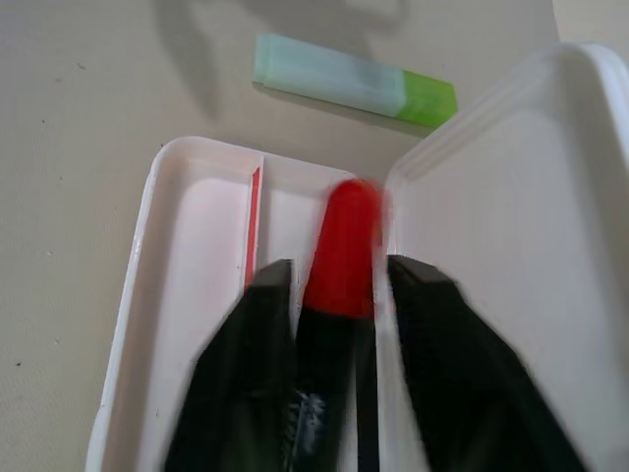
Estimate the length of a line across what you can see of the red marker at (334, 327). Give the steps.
Real size ≈ 2.2 cm
Opposite edges: (299, 321), (363, 333)
Size in pixels = √((363 - 299)² + (333 - 321)²) = 65 px
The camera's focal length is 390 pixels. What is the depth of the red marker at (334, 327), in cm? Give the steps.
Distance from the camera = focal length · real size / size in pixels = 390 · 2.2 / 65 = 13.2 cm
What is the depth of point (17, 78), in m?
0.14
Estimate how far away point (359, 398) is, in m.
0.13
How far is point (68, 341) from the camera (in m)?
0.12
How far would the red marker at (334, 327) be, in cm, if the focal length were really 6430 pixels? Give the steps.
Distance from the camera = focal length · real size / size in pixels = 6430 · 2.2 / 65 = 217.6 cm
